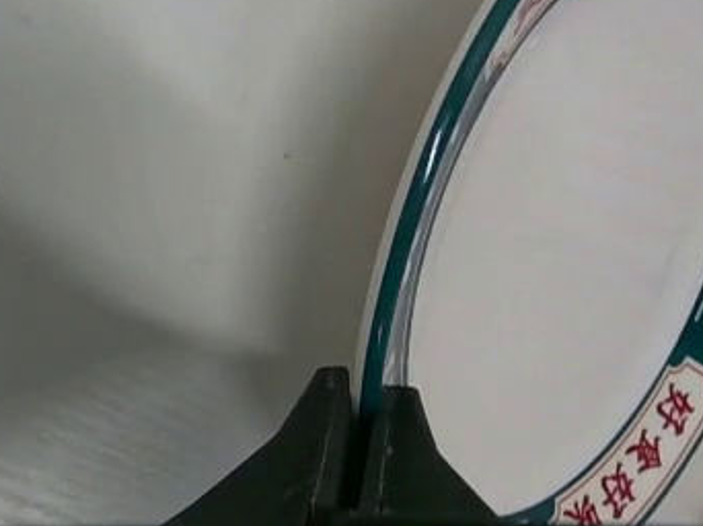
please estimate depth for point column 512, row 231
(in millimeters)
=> 191mm
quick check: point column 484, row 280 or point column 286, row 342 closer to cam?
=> Point column 286, row 342
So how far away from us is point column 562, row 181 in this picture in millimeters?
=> 198mm
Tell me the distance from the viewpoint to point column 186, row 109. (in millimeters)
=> 131mm
